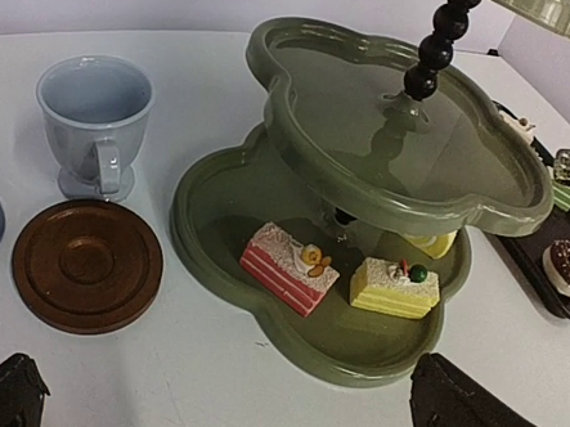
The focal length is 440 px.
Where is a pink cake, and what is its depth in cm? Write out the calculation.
Position in the image: (274, 257)
Opposite edges: (254, 237), (324, 293)
Apparent span = sqrt((324 - 254)^2 + (293 - 237)^2) = 90 px
Actual span: about 6.3 cm
Depth = focal length * actual span / apparent span = 440 * 6.3 / 90 = 30.8 cm
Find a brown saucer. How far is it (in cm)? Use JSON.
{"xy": [85, 256], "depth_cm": 30.0}
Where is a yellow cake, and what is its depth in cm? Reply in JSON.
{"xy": [384, 288], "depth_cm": 29.9}
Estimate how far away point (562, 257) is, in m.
0.369
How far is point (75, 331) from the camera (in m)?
0.257
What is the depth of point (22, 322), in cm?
25.7
